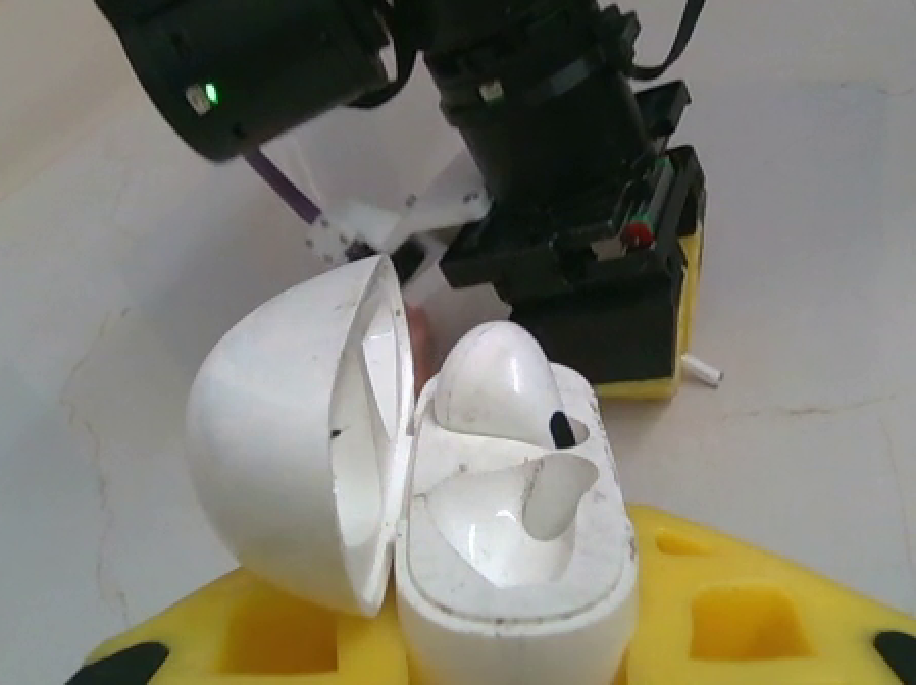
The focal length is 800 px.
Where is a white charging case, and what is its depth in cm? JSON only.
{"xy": [329, 476], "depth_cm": 5.8}
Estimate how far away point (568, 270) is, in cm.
23.7
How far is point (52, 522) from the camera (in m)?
0.329
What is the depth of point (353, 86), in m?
0.228
